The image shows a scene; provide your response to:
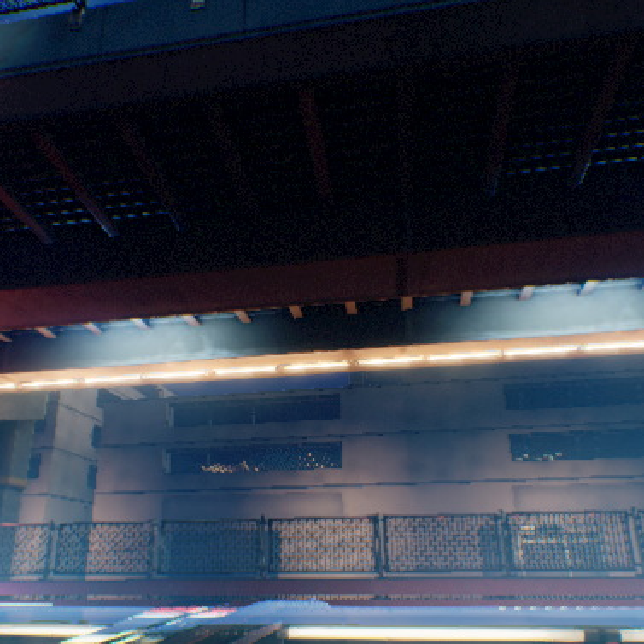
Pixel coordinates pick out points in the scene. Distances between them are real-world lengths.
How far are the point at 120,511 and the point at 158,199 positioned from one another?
25782 mm

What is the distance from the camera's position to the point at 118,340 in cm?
1879

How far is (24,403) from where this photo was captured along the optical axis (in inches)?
921

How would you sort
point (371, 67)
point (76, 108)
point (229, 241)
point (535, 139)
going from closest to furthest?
1. point (371, 67)
2. point (76, 108)
3. point (535, 139)
4. point (229, 241)

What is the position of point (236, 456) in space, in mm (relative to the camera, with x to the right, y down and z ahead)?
(-5433, 8713, 33843)

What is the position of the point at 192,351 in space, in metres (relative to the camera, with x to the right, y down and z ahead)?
(-4.33, 1.07, 18.20)

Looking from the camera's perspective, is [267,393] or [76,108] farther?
[267,393]

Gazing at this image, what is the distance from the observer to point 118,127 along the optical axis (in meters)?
10.9

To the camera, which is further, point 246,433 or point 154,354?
point 246,433

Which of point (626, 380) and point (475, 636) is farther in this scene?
point (626, 380)

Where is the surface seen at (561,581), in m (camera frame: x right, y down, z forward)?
(4.50, 4.90, 9.77)

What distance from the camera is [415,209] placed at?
41.7 feet

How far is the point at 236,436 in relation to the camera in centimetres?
3332

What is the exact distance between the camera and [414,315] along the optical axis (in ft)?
57.6

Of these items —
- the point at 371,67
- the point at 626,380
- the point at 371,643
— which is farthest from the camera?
the point at 626,380

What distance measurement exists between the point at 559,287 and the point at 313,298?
811 centimetres

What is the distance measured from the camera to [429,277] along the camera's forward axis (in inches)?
522

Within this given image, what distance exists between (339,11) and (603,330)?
455 inches

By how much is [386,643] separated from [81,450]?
1508 inches

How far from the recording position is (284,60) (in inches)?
405

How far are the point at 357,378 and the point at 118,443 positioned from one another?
1215 inches

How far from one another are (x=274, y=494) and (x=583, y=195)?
2498 cm

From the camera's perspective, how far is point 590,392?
3207cm
